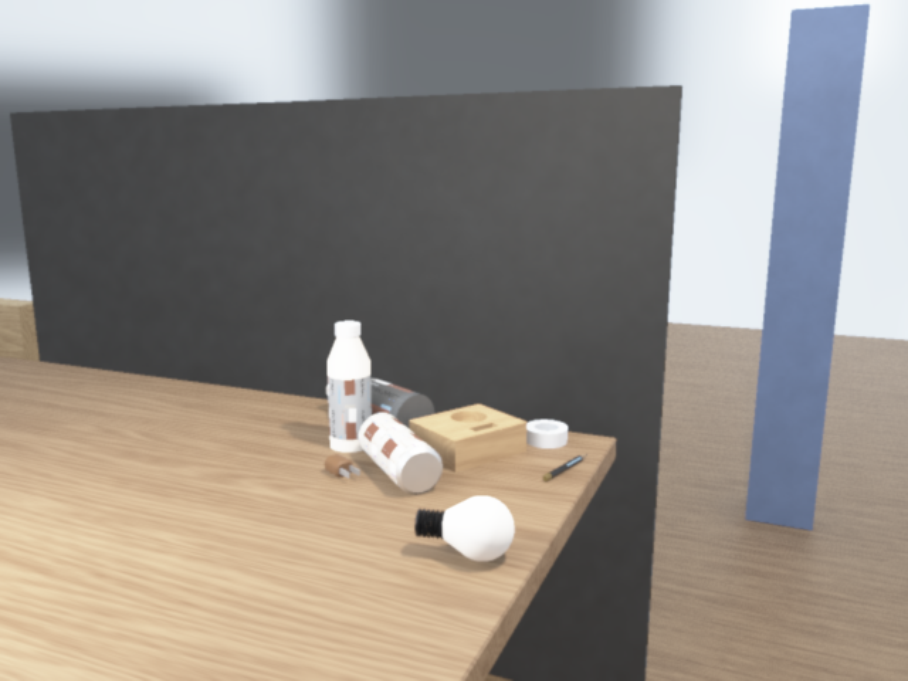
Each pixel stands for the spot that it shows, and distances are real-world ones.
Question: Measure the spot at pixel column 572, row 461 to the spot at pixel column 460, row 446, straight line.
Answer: 5.2 in

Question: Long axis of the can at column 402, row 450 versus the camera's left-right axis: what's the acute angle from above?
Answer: 65°

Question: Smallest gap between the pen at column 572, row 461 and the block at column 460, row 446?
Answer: 2.5 in

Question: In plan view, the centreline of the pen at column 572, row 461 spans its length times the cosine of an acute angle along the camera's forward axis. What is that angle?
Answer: 38°

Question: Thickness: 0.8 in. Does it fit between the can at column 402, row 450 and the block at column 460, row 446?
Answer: no

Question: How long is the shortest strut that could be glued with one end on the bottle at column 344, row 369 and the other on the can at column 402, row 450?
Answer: 0.8 in

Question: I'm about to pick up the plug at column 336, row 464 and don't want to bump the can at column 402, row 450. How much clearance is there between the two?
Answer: 0.9 in

